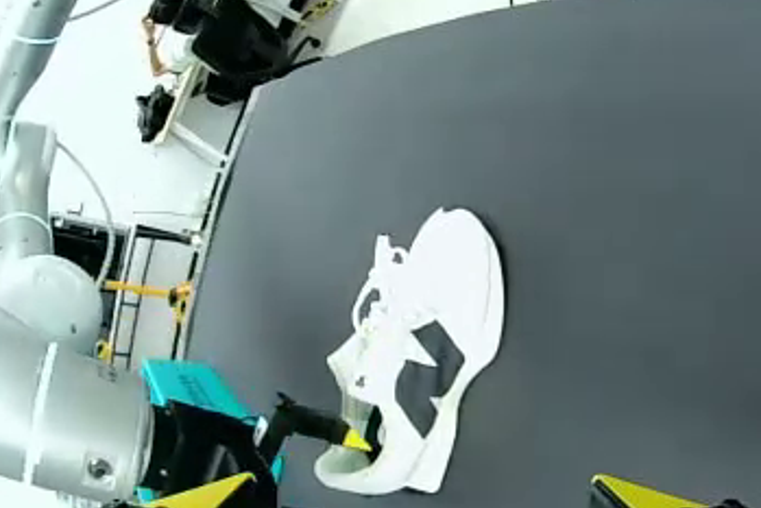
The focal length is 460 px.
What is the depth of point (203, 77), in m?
2.346
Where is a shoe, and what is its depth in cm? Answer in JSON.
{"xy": [426, 336], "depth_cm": 49.4}
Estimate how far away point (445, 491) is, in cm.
44.4
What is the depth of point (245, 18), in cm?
201.4
